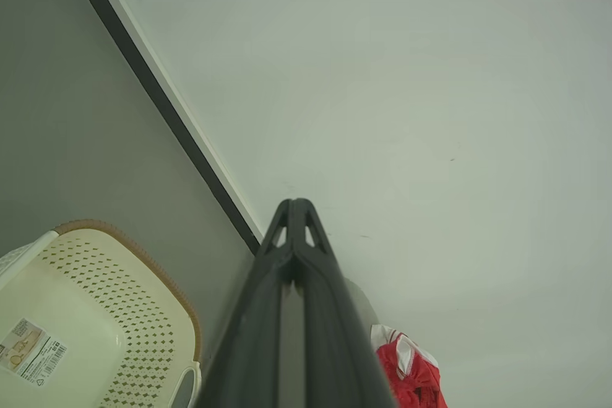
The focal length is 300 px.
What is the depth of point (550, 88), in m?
0.538
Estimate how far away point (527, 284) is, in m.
0.833
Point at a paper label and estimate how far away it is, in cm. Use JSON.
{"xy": [30, 351], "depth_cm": 37.8}
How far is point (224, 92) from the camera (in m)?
0.626
